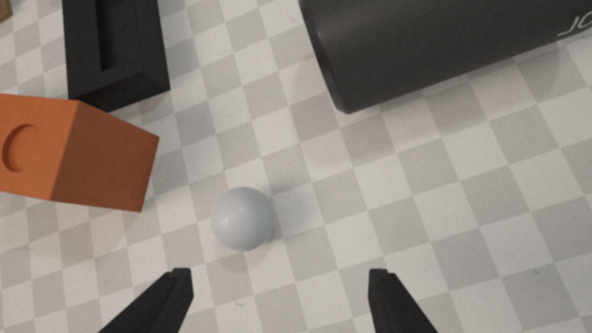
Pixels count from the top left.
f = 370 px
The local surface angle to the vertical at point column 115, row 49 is 90 degrees.
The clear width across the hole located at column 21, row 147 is 1.0 in.
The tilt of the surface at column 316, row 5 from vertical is 85 degrees.
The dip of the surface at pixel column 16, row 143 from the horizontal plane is 0 degrees.
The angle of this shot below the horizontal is 70 degrees.
